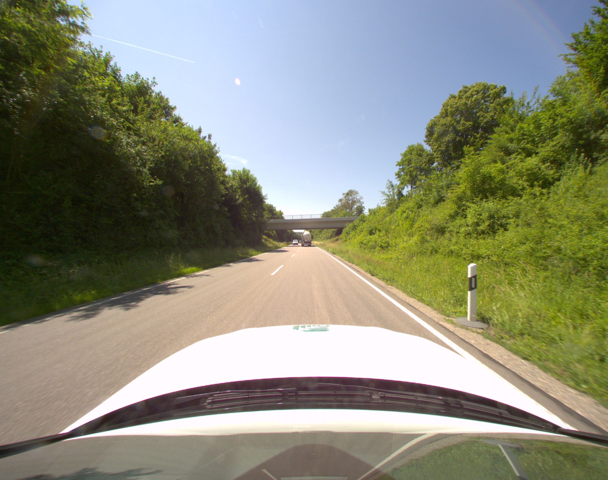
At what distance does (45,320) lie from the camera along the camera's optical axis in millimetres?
4728

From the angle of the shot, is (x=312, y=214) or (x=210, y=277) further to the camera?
(x=312, y=214)

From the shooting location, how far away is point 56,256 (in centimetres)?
940

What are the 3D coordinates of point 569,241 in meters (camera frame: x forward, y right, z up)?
(6.68, 7.67, -0.08)

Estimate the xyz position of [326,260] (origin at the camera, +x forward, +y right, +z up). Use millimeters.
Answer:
(16419, 1334, -1596)

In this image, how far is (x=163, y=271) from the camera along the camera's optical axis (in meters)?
10.9

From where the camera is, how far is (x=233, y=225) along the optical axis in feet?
118

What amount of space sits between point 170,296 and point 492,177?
15919 mm

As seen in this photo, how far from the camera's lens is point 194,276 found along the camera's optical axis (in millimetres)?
10478

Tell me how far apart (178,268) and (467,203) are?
1726 centimetres

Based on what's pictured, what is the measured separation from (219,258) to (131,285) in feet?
32.6

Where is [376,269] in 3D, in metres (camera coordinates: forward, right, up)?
(11.31, 3.40, -1.52)

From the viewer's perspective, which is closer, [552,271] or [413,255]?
[552,271]

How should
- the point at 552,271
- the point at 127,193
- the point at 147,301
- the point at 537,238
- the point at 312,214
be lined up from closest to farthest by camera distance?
the point at 147,301 < the point at 552,271 < the point at 537,238 < the point at 127,193 < the point at 312,214

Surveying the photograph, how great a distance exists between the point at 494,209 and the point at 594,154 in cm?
531

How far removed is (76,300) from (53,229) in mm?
5725

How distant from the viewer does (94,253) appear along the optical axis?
36.1 ft

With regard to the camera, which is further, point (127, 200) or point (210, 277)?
point (127, 200)

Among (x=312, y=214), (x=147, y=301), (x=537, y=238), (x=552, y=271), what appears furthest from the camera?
(x=312, y=214)

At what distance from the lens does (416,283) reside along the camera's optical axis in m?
7.35

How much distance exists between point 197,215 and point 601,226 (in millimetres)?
25030

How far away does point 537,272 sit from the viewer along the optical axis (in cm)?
690

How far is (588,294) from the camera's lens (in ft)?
17.3
